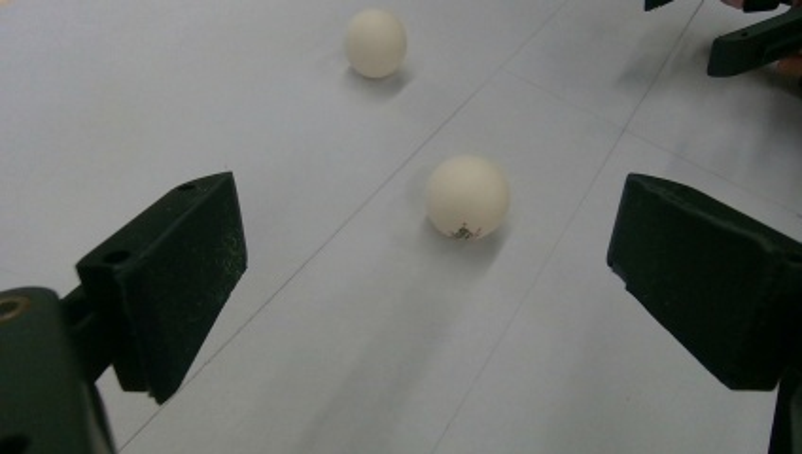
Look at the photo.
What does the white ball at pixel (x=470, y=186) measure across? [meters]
Approximately 0.038 m.

